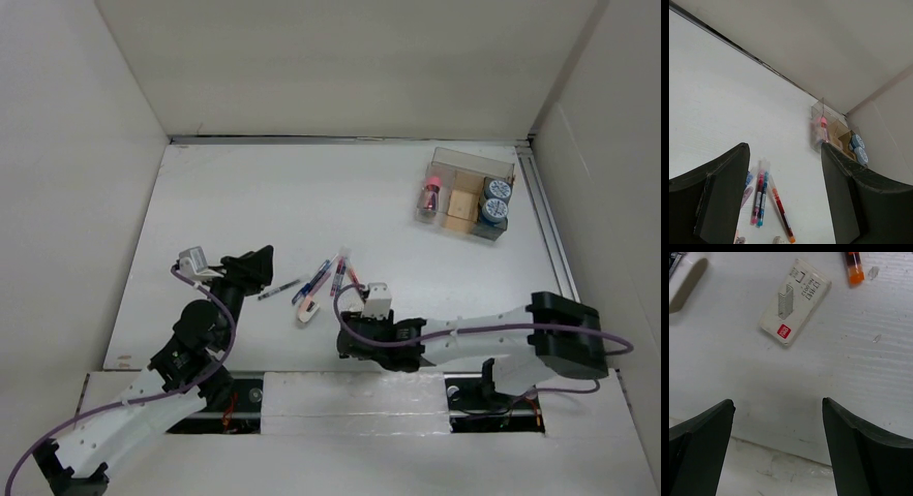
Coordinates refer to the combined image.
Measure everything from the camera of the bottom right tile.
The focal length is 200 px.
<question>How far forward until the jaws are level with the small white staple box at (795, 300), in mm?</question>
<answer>53 millimetres</answer>
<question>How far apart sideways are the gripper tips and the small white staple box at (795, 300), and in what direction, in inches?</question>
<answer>Right 0.5 inches</answer>
